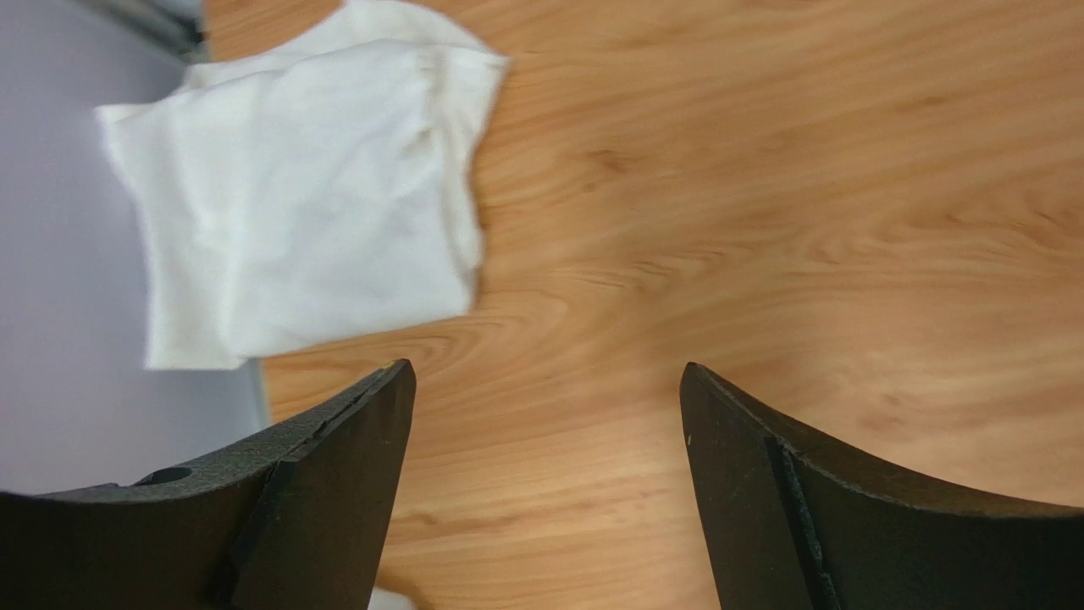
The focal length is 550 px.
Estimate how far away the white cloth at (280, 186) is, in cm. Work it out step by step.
Real span: about 24.3 cm
Edge pixels: (141, 219), (477, 140)
Span in pixels = sqrt((477 - 141)^2 + (219 - 140)^2) = 345 px
Depth = focal length * real span / span in pixels = 550 * 24.3 / 345 = 38.7 cm
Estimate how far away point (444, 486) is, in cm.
37.4
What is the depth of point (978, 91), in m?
0.31
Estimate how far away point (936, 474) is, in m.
0.30
